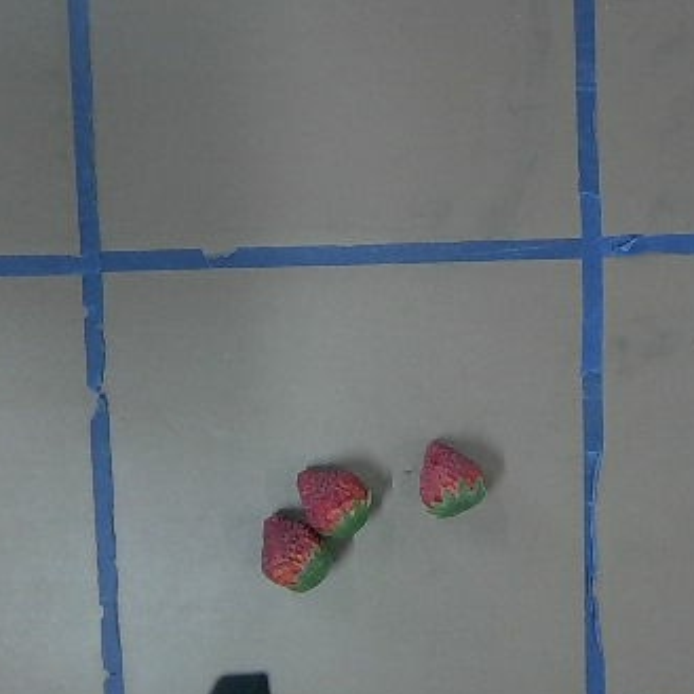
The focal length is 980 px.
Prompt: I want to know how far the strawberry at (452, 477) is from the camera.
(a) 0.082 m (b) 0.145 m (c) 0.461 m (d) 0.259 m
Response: (c)

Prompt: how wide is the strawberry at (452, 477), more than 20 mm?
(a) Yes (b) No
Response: (a)

